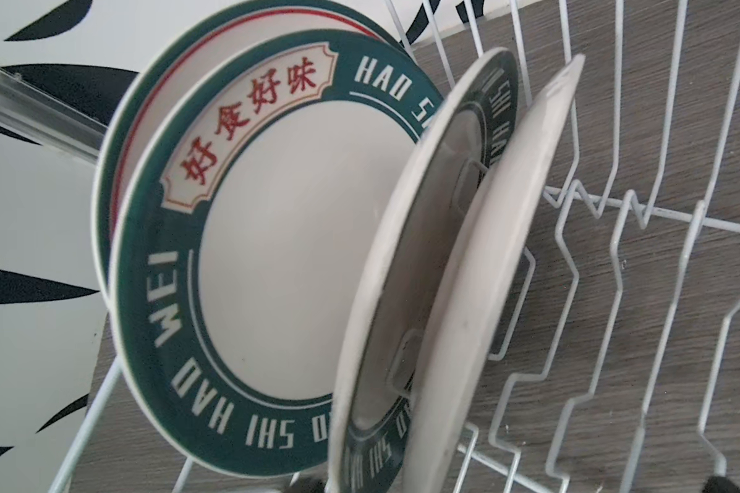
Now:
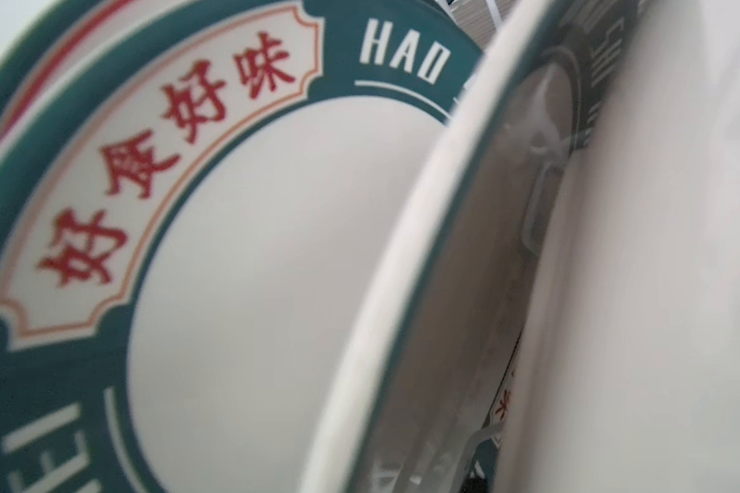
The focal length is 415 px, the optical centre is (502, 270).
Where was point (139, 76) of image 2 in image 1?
[244, 73]
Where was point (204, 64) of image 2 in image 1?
[273, 70]
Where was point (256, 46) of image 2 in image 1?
[300, 64]
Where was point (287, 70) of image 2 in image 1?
[312, 80]
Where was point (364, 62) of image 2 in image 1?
[357, 81]
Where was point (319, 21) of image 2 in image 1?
[335, 54]
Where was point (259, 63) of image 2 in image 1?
[299, 73]
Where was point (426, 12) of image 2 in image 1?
[399, 56]
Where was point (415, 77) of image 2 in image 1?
[387, 94]
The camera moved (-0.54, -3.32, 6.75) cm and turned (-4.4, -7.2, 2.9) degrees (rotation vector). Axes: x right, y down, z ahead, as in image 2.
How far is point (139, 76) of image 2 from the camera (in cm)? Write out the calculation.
Match in image 1: (244, 73)
Lens distortion: small, but non-square pixels can throw off triangulation
Depth ≈ 8.0 cm
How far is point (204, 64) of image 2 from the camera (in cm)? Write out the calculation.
Match in image 1: (273, 70)
Lens distortion: small, but non-square pixels can throw off triangulation
Depth ≈ 8.8 cm
